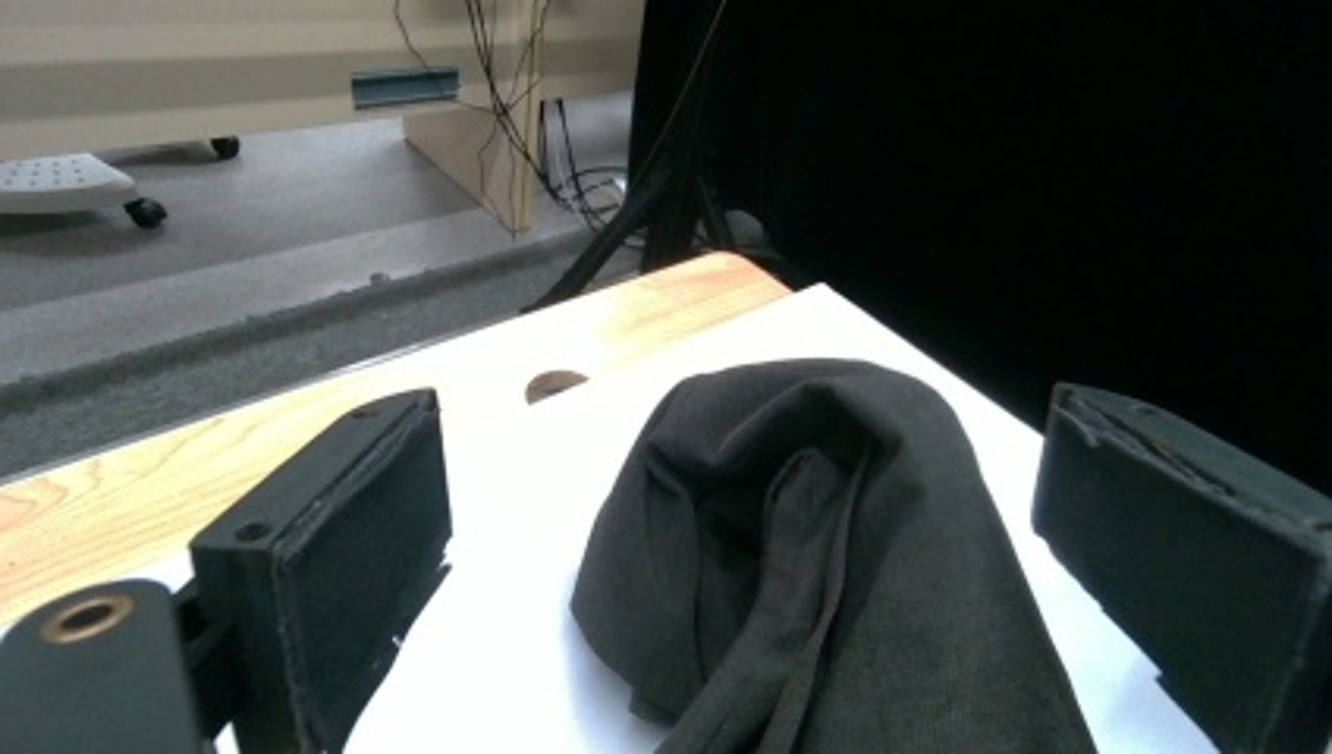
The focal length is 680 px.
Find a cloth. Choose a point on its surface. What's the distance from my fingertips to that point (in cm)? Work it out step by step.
Where the fingertips would meet: pixel (724, 422), depth ≈ 11.4 cm
Cloth: pixel (815, 551), depth ≈ 23.0 cm
Forward = object depth - fingertip depth = 23.0 - 11.4 = 11.6 cm
Right of the fingertips ≈ 4.0 cm
Down from the fingertips ≈ 5.1 cm
Straight-line distance = sqrt(forward^2 + right^2 + down^2) = sqrt(11.6^2 + 4.0^2 + 5.1^2) = 13.3 cm
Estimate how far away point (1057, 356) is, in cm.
115.9
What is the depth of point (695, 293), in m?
0.569
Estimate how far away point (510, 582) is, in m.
0.324
